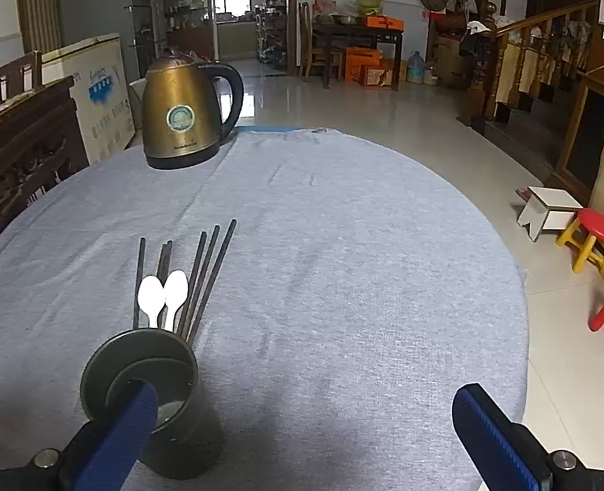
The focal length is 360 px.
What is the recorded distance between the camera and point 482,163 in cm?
220.3

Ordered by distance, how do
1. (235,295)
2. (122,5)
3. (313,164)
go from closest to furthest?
(235,295), (313,164), (122,5)

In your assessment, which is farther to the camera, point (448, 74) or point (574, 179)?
point (448, 74)

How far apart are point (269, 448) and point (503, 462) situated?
22.2 cm

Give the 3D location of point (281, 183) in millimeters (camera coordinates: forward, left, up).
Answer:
(586, 34, 103)

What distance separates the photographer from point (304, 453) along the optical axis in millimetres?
242

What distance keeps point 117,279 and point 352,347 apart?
29.6 cm

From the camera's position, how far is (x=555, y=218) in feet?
4.58

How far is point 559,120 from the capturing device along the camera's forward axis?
2177mm

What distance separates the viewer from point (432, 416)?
26.4cm

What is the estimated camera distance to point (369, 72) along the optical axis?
12.222 ft

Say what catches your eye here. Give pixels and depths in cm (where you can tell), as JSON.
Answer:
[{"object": "dark metal utensil holder", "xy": [158, 409]}, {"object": "bronze electric kettle", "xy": [182, 113], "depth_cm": 59.6}, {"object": "grey-blue cloth", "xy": [325, 276], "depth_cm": 40.6}]

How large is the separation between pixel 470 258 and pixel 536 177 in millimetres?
2268

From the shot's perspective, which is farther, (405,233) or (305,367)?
(405,233)

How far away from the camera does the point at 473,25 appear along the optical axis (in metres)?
2.27

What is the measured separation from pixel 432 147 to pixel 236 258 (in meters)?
2.32

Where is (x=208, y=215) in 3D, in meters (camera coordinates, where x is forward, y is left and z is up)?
(0.512, 0.137, 0.046)

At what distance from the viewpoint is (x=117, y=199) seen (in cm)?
56.5
